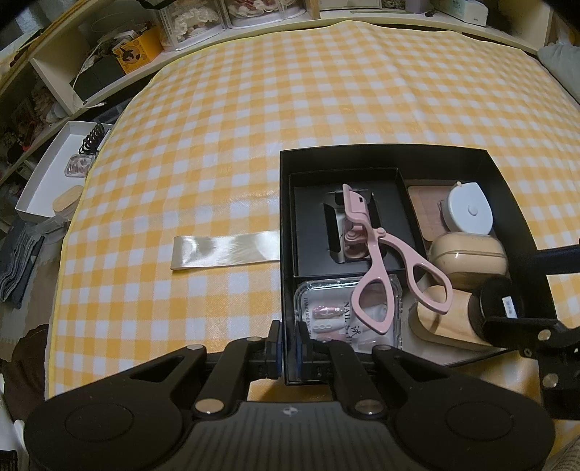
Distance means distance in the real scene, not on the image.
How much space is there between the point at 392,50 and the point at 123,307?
0.574 m

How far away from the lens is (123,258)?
0.263 meters

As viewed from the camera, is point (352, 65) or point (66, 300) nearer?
point (66, 300)

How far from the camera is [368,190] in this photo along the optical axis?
22.4cm

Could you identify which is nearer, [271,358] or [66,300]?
[271,358]

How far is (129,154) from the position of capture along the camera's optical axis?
1.080 feet

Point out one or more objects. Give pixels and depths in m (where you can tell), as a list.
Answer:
- beige case (467, 256): 0.175 m
- round black jar (498, 308): 0.152 m
- clear nail-tip case (326, 308)
- cream ribbon (224, 252): 0.247 m
- white tray (47, 170)
- pink eyelash curler (376, 254): 0.181 m

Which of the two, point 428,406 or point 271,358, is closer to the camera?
point 428,406

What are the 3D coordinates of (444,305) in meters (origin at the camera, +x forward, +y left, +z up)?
(0.150, -0.099, -0.025)

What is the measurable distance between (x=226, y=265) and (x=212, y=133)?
0.191 metres

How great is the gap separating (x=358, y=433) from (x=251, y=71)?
488 mm

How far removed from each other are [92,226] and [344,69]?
0.435 metres

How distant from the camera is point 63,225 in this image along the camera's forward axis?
0.399 meters

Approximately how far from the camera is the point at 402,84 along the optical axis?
12.11 inches

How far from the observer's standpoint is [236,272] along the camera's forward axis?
0.240 m

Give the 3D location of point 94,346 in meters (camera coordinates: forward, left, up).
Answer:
(0.228, 0.209, -0.087)

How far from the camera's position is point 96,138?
1.718 ft

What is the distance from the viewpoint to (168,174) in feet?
0.984
